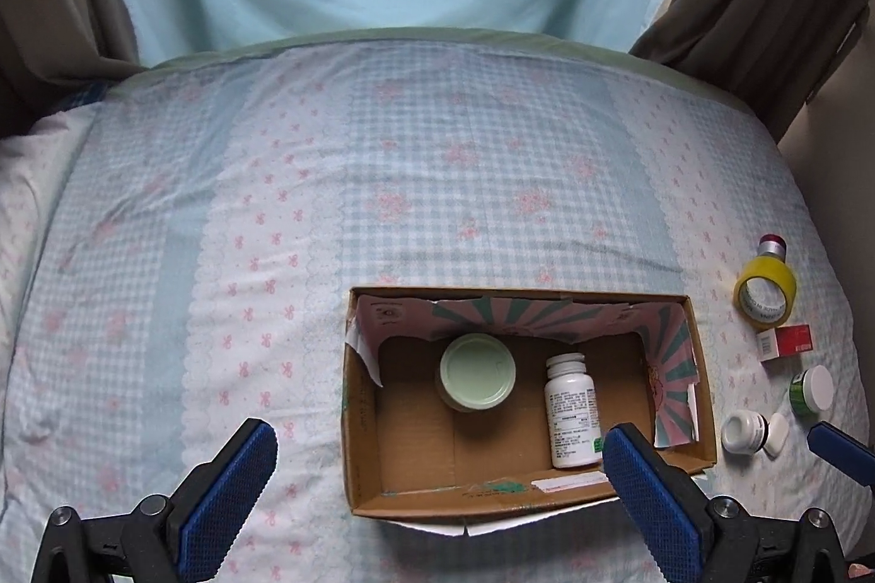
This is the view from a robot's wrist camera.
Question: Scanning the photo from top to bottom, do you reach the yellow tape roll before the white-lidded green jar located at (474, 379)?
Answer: yes

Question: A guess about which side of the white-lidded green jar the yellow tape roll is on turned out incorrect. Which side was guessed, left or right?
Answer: left

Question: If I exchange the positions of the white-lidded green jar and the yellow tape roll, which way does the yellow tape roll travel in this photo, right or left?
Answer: left

